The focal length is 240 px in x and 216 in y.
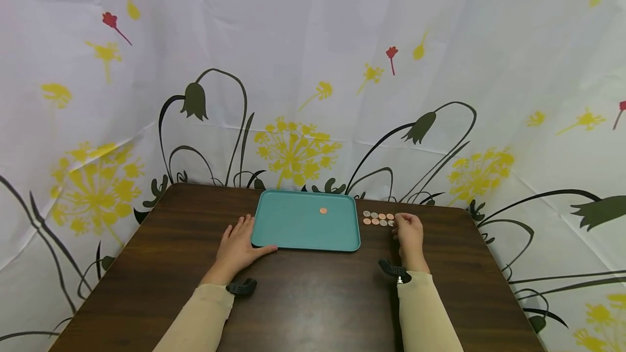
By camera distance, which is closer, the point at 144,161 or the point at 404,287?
the point at 404,287

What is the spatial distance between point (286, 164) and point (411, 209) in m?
0.46

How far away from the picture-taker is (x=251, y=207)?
29.26 inches

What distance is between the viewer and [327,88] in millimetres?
585

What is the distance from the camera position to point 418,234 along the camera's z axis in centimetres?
62.4

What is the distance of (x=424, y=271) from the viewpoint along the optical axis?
1.780 feet

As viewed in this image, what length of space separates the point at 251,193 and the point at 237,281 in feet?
1.06

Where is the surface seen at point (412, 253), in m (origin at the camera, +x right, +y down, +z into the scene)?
(0.221, 0.210, 0.586)

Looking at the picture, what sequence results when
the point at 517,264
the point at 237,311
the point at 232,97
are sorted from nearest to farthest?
1. the point at 237,311
2. the point at 232,97
3. the point at 517,264

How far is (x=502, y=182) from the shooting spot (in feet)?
2.45

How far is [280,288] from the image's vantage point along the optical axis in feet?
1.90

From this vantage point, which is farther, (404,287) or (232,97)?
(232,97)

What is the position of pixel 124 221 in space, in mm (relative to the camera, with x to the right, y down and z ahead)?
(-516, 130, 619)

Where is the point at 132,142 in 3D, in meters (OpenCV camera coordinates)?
(-0.461, -0.091, 0.576)

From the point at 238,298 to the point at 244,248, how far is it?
0.12 metres

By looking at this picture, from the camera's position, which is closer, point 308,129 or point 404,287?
point 404,287

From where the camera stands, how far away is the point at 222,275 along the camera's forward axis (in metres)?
0.50

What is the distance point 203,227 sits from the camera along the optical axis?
0.66 meters

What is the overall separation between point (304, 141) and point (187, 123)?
0.32m

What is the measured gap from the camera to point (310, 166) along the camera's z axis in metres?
0.74

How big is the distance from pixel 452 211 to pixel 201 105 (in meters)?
0.88

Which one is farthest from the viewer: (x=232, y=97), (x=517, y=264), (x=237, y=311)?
(x=517, y=264)

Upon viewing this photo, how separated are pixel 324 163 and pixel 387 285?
405 mm
